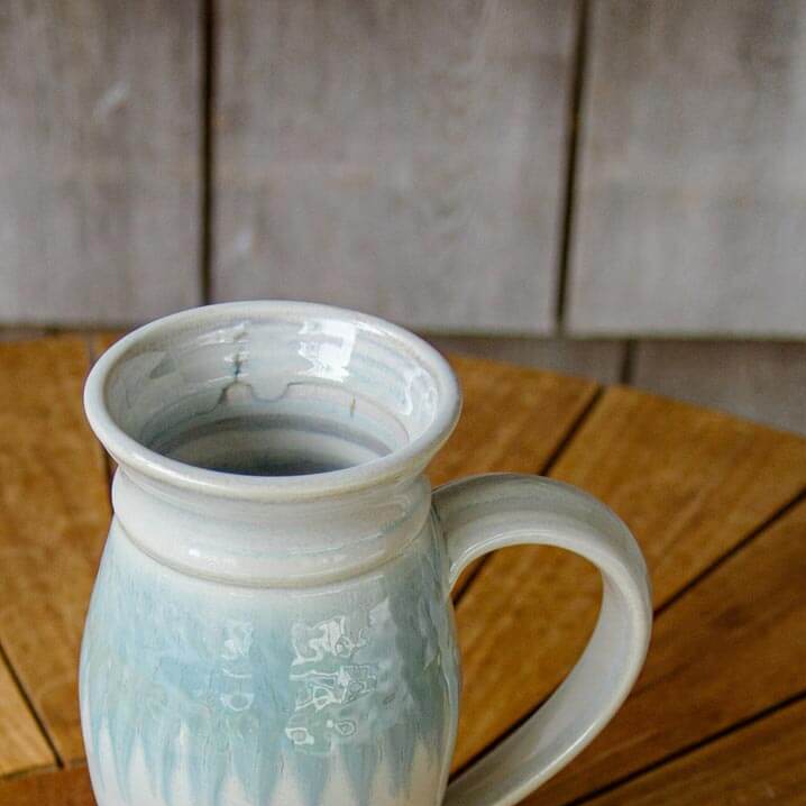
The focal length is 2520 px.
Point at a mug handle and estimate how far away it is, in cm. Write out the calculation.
Position in the image: (600, 661)
Edges: (521, 799), (561, 484)
Span in the image = sqrt((561 - 521)**2 + (799 - 484)**2) = 318 px
True span ~ 8.6 cm
Distance from the camera = focal length * true span / span in the image = 2520 * 8.6 / 318 = 68.2 cm
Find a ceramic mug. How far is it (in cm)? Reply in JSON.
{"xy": [302, 652], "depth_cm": 63.8}
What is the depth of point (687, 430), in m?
0.986
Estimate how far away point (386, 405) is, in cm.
67.3
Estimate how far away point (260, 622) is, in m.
0.636
